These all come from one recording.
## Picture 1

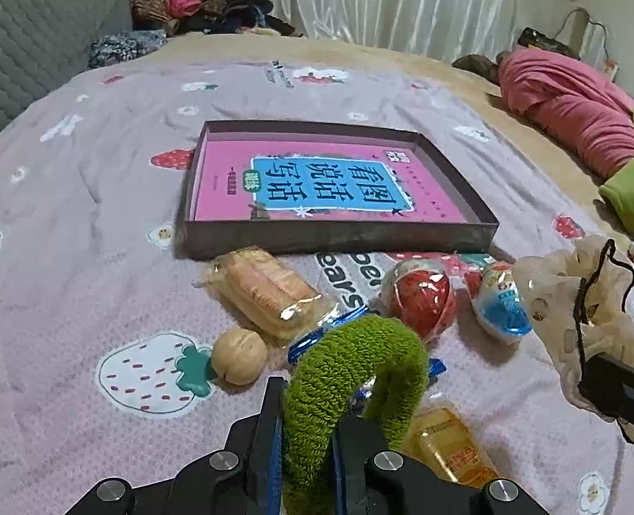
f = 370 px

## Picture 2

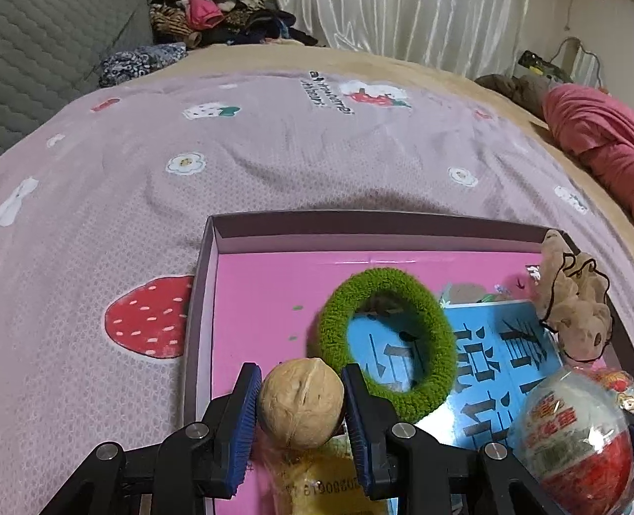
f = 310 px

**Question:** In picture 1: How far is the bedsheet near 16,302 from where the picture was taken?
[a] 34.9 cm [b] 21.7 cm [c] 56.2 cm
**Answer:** b

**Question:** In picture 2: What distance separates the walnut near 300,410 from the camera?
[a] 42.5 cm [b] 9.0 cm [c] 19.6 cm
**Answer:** b

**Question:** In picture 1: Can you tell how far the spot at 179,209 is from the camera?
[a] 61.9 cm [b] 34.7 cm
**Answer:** b

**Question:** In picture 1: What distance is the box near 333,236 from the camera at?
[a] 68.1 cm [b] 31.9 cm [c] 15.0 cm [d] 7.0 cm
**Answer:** b

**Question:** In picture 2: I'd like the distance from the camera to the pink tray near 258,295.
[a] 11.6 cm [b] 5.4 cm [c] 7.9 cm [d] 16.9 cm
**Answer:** d

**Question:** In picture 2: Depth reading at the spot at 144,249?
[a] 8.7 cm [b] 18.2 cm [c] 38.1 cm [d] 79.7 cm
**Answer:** b

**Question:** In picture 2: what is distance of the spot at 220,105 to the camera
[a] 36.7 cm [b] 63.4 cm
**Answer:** a

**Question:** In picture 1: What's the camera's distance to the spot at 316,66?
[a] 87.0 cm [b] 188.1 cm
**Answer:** a

